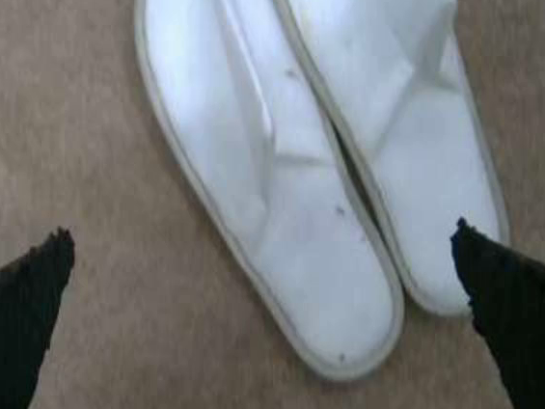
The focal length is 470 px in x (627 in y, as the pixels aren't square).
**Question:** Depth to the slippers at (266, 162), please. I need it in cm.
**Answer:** 29.8 cm

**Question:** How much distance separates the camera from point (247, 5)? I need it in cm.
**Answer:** 31.3 cm

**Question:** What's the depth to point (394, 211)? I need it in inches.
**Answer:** 13.0 in

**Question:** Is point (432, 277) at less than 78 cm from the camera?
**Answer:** Yes

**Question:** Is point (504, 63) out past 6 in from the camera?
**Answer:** Yes

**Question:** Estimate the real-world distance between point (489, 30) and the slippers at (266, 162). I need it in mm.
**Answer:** 184 mm

